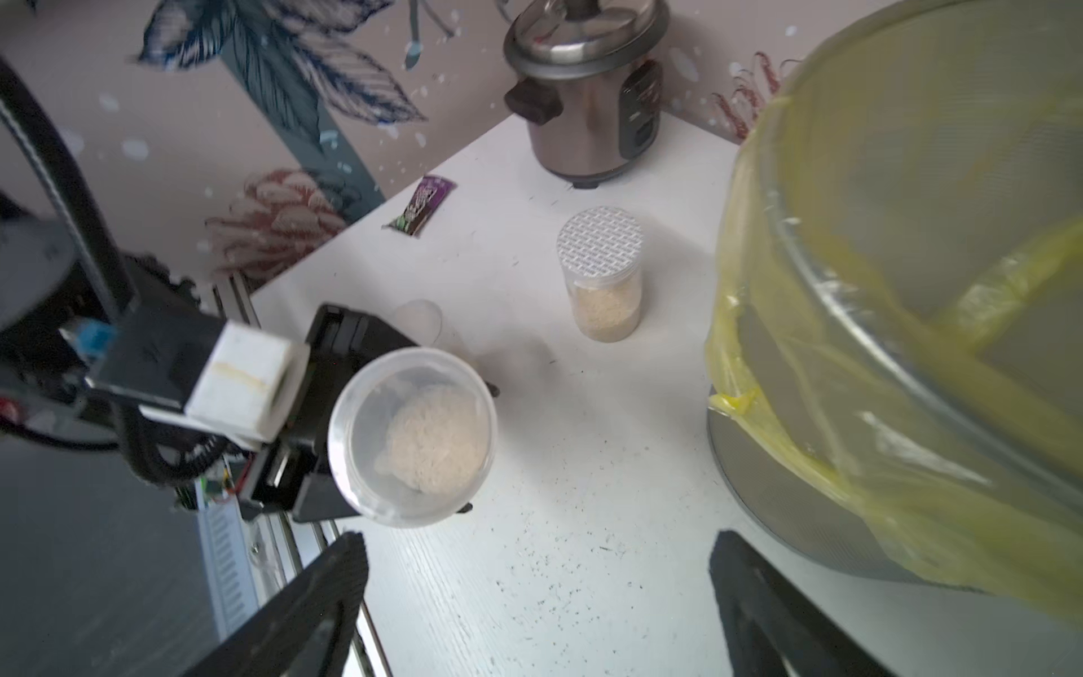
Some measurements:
Query: Before the grasp: does the wider jar near (599, 241) fit within a 4 inches grip aperture? (Y/N)
Result: Y
Query: Compute the depth of the wider jar near (599, 241) in camera coordinates. Answer in inches. Leave out the unit.
Result: 14.4
Query: Along the viewing direction, how far away is the yellow bag? Answer in inches. Leave out the unit.
Result: 4.9
Query: Judging from the image, how far is the wider jar near (599, 241) from the yellow bag near (877, 285)? Answer in inches. Leave out the unit.
Result: 10.1
